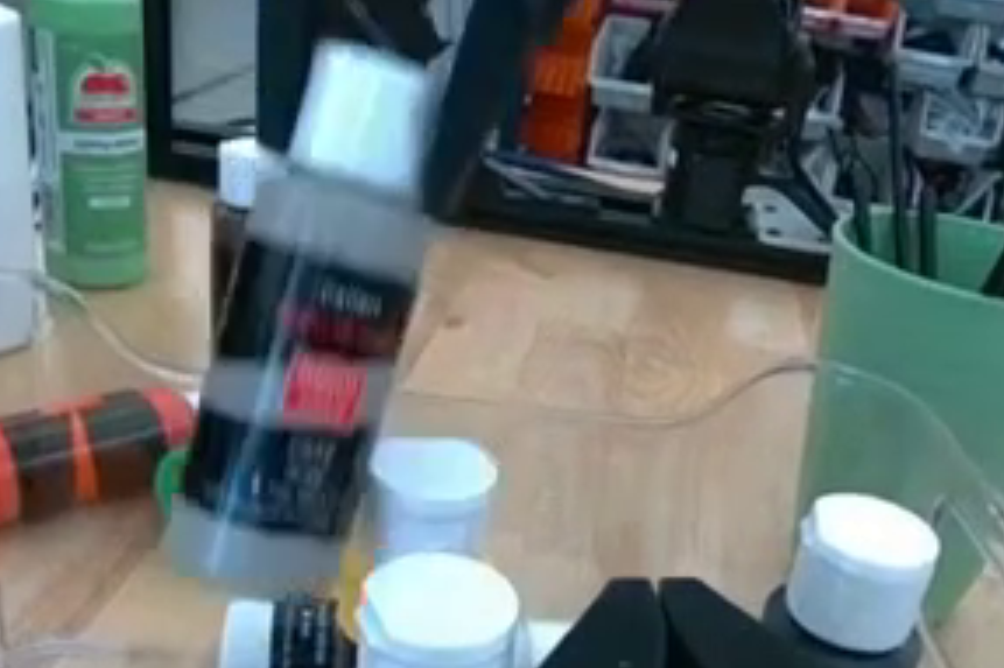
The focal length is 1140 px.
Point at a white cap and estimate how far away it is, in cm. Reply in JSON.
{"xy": [865, 561], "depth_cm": 21.0}
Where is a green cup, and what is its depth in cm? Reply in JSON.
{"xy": [981, 354], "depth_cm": 31.7}
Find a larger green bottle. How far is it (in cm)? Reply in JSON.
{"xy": [82, 8], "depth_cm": 48.2}
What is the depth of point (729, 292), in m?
0.65
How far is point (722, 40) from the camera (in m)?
0.62
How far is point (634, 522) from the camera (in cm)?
41.3
